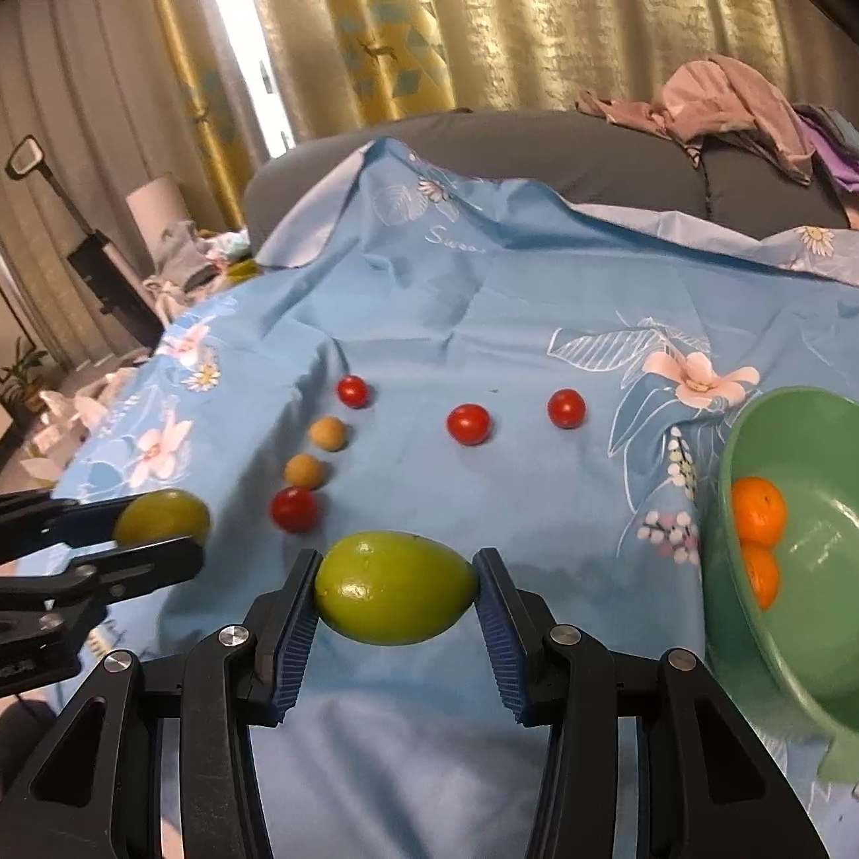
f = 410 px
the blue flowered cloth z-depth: 38.7 cm.
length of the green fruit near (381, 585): 4.3 cm.
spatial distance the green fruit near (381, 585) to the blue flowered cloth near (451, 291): 35.6 cm.
